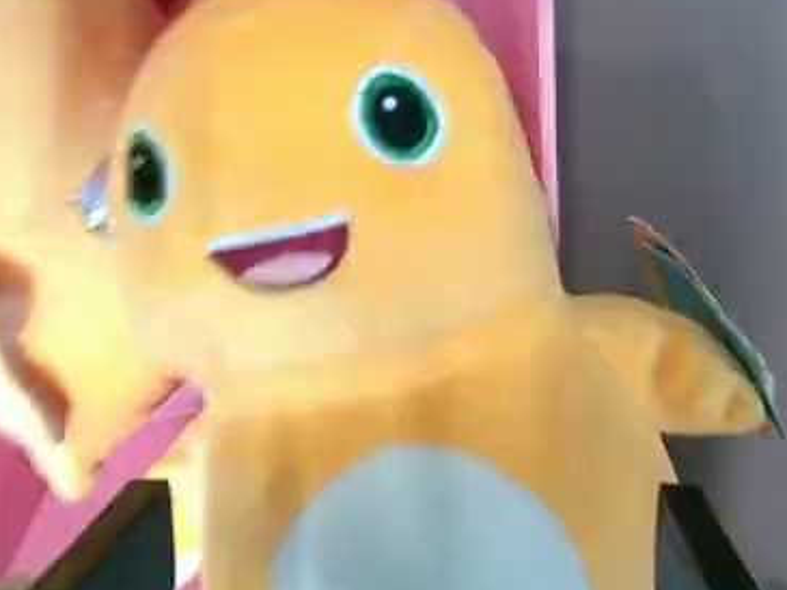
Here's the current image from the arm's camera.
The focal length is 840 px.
Prompt: Determine whether the yellow doll at pixel (x=434, y=464) is within 0.1 m of the end-effector fingertips. (Y/N)
Response: Y

